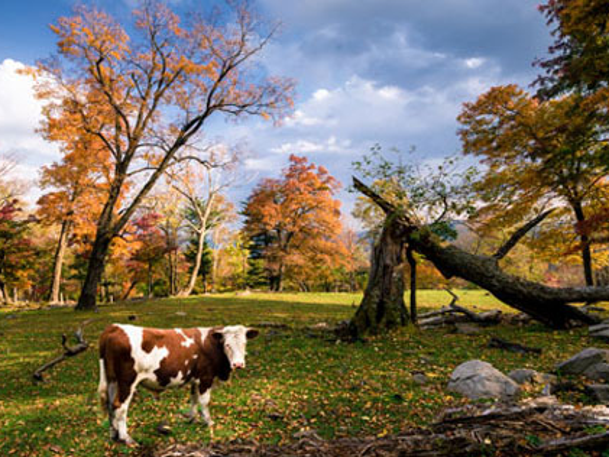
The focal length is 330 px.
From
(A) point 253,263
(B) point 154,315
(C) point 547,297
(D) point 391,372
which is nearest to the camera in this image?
(D) point 391,372

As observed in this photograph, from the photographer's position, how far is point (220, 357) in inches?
216

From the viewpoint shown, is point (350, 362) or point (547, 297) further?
point (547, 297)

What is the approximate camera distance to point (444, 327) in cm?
1346

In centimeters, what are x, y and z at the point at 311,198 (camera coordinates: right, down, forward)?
(105, -308, 3637)

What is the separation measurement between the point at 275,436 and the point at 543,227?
20339 millimetres

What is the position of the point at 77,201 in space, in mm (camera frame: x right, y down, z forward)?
(-16839, -1893, 27050)

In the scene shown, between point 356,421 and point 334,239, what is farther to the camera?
point 334,239

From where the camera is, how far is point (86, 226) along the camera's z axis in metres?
27.7

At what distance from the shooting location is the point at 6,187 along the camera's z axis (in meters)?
36.5

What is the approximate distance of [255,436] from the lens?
512 centimetres

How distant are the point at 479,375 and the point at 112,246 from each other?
36.1 metres

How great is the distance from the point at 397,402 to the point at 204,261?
44626mm

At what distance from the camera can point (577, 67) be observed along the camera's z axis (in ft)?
49.2

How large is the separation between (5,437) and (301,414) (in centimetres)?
463

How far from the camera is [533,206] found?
1840 centimetres

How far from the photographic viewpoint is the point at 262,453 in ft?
13.9

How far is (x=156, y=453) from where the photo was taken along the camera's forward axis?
4519mm

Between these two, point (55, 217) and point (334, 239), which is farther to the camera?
point (334, 239)

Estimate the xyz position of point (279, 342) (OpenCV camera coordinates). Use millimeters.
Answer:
(-779, 4005, 11650)

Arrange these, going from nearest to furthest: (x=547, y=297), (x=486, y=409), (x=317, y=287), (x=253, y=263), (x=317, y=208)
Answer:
(x=486, y=409)
(x=547, y=297)
(x=317, y=208)
(x=253, y=263)
(x=317, y=287)

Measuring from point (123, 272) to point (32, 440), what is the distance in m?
46.6

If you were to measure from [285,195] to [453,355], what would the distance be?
2980 centimetres
